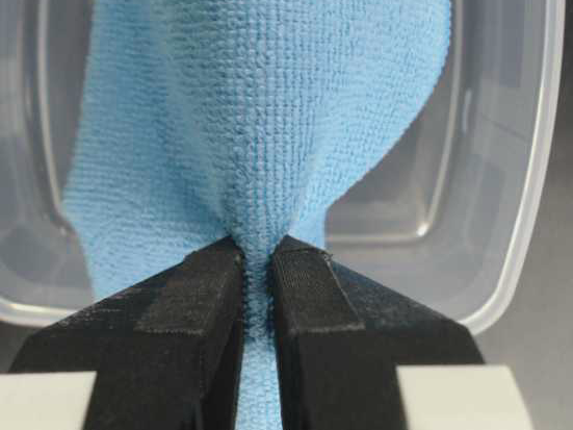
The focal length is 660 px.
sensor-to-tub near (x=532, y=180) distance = 0.24 metres.
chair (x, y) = Not visible.
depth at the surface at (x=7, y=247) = 0.25 metres.
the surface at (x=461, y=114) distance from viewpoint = 0.27 metres.
